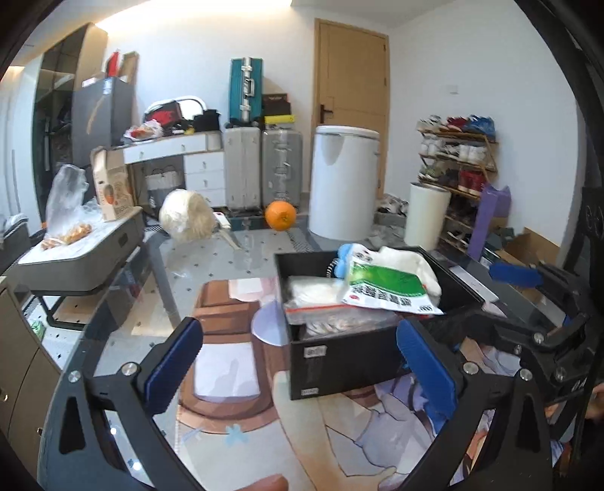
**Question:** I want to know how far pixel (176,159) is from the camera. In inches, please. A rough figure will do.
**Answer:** 69 inches

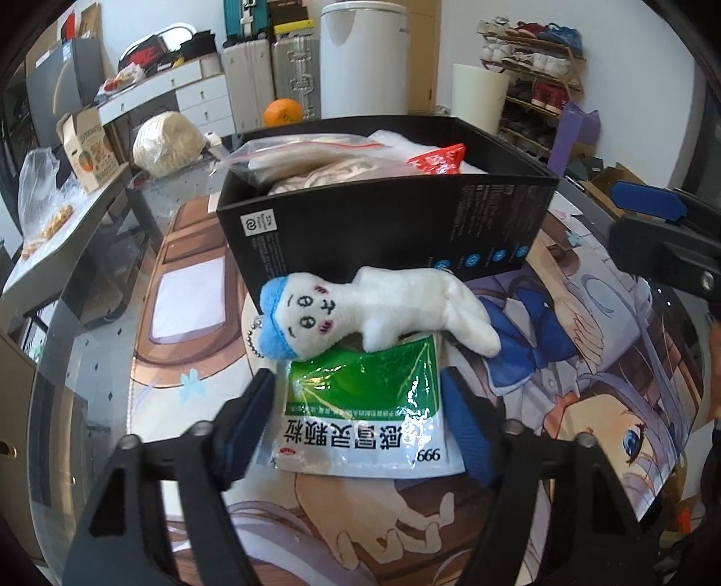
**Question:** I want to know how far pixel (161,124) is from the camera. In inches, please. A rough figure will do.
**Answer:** 11 inches

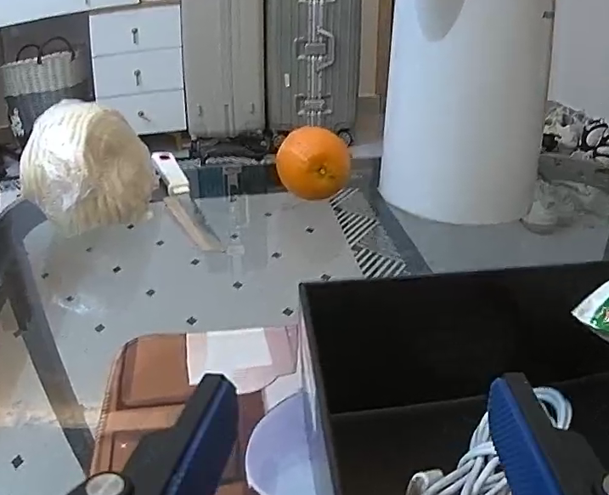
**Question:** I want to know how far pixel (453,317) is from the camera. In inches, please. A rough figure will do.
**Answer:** 8 inches

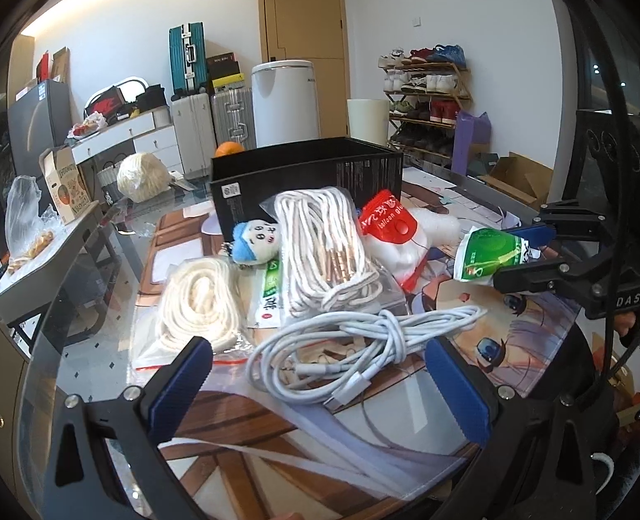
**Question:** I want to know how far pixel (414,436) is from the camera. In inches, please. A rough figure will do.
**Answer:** 4 inches

